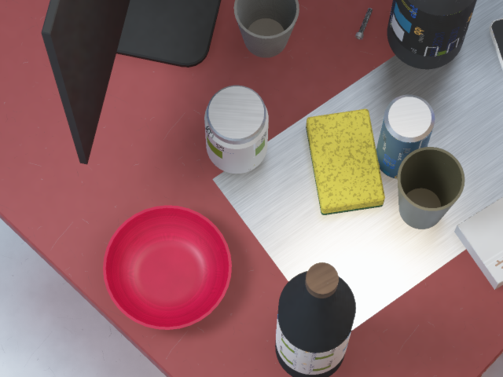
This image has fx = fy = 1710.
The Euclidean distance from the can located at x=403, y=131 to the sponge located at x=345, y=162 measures 0.12 metres.
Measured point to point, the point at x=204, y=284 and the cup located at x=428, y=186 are 0.27 metres apart.
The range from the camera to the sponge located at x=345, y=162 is 1.87 metres.
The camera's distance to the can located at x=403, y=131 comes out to 1.77 metres.
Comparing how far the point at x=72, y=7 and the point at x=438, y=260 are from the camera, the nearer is the point at x=72, y=7.
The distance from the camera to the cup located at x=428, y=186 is 1.88 metres.
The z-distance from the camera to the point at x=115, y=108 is 1.92 metres.
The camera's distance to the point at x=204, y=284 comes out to 1.85 metres.
